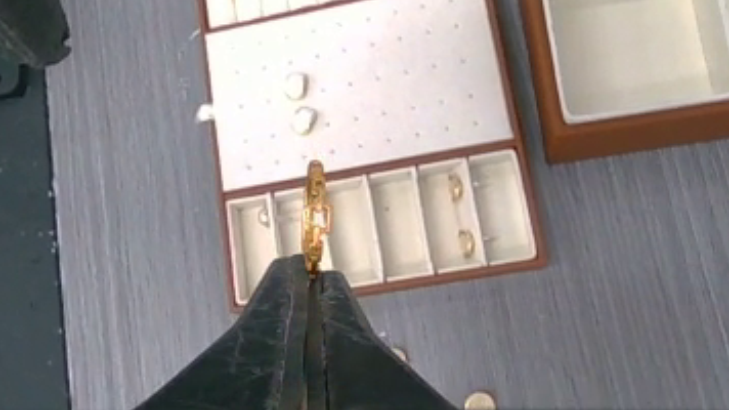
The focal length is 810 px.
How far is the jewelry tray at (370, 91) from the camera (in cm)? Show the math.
True span: about 14.9 cm
Edges: (214, 120), (504, 67)
Apparent span = sqrt((504 - 214)^2 + (120 - 67)^2) = 295 px
Depth = focal length * true span / apparent span = 810 * 14.9 / 295 = 40.9 cm
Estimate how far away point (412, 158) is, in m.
0.394
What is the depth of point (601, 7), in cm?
40.9
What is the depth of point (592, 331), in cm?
38.5
